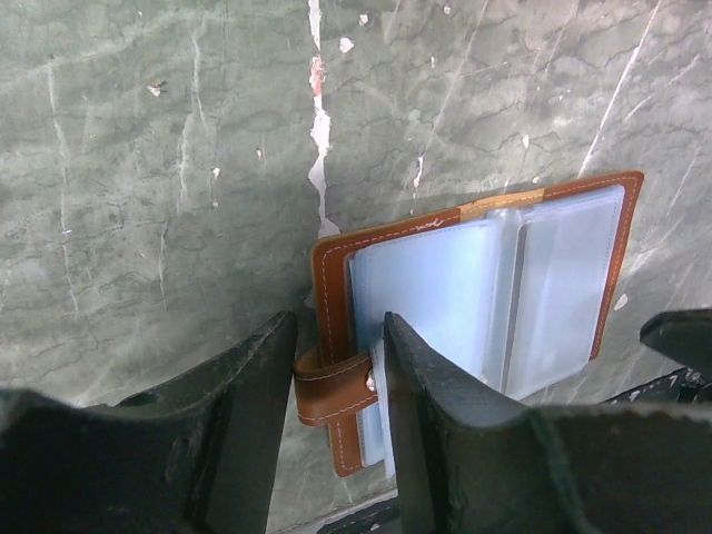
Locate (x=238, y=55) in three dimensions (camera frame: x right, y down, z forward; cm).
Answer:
(-3.1, -5.7, 11.5)

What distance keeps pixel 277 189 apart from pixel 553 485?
0.115 metres

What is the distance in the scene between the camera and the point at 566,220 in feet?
0.581

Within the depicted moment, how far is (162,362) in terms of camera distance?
13.9 centimetres

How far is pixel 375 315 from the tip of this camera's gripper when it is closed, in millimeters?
8

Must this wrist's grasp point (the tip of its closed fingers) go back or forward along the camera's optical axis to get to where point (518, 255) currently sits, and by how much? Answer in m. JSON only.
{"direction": "forward", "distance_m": 0.022}

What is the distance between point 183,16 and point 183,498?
0.107 metres

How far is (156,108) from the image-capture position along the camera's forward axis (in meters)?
0.112

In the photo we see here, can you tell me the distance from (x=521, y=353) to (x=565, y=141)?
92mm

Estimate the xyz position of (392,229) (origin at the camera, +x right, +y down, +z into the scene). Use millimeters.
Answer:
(12, -13, 147)

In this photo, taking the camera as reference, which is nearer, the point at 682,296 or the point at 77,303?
the point at 77,303

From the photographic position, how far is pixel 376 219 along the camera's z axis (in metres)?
0.152

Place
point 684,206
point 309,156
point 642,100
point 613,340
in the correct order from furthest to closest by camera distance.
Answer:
1. point 613,340
2. point 684,206
3. point 642,100
4. point 309,156

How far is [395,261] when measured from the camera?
0.492 feet

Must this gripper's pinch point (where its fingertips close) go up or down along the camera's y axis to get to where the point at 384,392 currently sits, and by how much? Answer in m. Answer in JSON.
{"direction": "down", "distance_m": 0.027}

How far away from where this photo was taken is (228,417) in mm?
72

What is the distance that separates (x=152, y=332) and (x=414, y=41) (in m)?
0.121

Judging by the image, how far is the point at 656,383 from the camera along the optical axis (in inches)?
11.47

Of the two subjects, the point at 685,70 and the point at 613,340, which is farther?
the point at 613,340

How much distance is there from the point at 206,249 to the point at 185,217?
1.2 centimetres

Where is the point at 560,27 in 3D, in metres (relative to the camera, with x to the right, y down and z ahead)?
(0.073, -0.086, 0.153)

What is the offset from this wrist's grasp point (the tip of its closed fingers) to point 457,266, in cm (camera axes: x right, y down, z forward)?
(3.7, -2.0, 1.4)

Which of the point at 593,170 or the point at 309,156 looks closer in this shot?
the point at 309,156

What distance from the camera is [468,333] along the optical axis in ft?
0.586

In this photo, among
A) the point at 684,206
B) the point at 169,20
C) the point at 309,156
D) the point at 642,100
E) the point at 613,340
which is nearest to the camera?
the point at 169,20

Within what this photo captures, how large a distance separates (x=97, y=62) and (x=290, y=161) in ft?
0.177

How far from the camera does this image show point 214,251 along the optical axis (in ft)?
0.434
